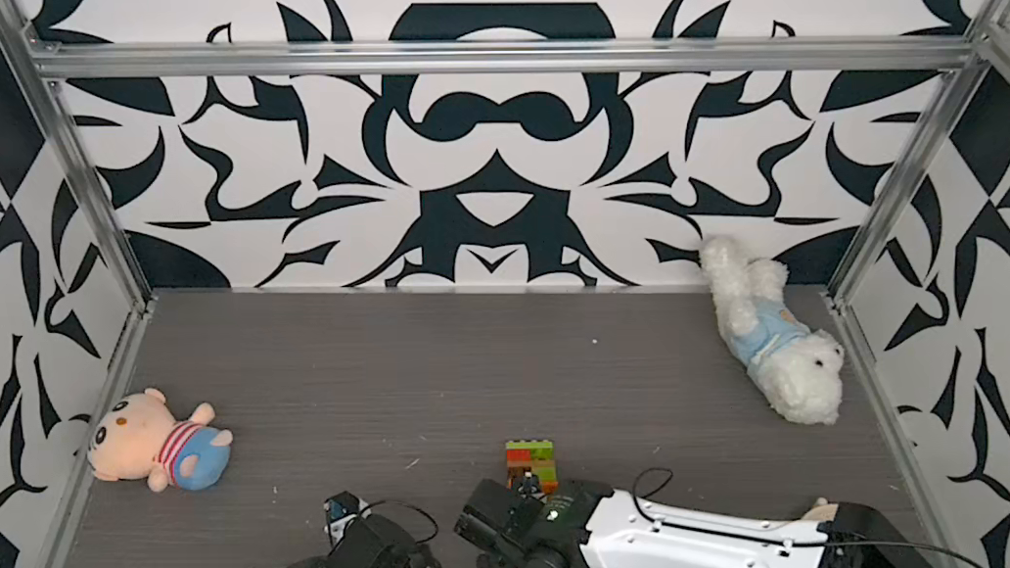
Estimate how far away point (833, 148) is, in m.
1.08
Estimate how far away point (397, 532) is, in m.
0.69
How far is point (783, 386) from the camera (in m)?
1.00
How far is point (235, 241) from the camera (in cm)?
119.6
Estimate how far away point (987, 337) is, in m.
0.95
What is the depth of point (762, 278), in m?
1.18
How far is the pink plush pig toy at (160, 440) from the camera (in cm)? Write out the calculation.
Edges: (88, 425), (232, 455)
True size ≈ 18.5 cm
Apparent size = √((232 - 88)² + (455 - 425)²) = 147 px
Focal length ≈ 740 px
Depth = focal length · true size / apparent size = 740 · 18.5 / 147 = 93.1 cm
